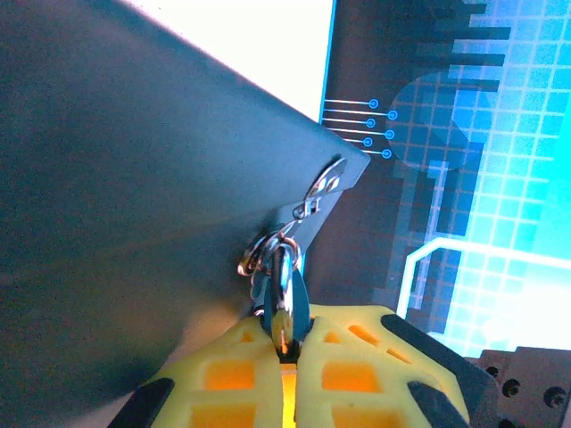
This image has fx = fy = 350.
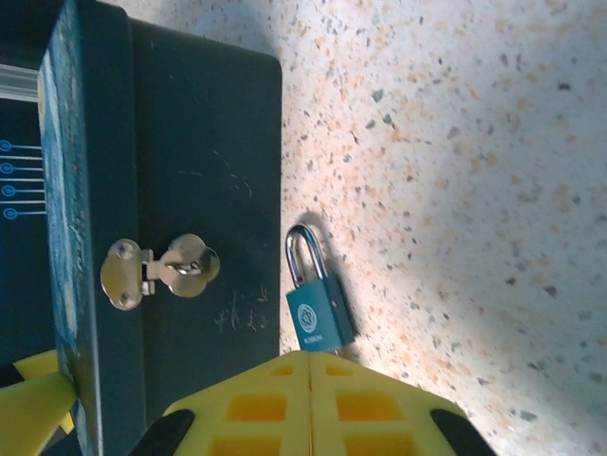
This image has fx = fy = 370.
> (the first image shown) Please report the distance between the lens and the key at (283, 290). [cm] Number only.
8.5
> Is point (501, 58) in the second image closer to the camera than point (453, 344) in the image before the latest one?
yes
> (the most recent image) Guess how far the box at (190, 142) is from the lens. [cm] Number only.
13.3
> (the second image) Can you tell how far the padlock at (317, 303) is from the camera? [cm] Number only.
13.1
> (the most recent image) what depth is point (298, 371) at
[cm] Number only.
7.8
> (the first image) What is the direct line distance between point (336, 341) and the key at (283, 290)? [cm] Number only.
1.7
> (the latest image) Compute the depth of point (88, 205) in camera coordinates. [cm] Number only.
11.4
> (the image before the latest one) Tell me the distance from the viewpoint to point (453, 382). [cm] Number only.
9.7
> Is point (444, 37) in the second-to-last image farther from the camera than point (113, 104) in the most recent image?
yes
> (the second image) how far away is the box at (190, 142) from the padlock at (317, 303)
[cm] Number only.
7.3
